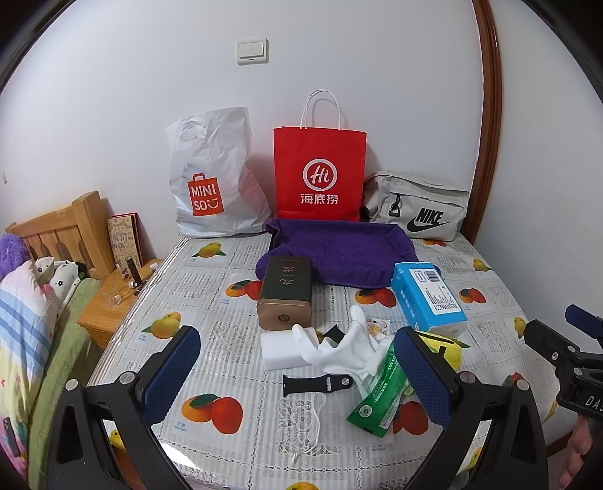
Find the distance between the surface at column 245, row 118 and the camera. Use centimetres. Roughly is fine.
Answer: It's 44 centimetres away.
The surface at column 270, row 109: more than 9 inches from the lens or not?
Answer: yep
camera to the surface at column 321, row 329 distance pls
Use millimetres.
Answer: 366 millimetres.
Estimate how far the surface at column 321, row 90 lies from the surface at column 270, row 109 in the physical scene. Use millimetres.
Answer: That's roughly 157 millimetres.
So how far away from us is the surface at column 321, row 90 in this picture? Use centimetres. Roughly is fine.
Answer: Roughly 52 centimetres from the viewpoint.
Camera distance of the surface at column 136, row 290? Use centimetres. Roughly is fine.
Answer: It's 65 centimetres away.
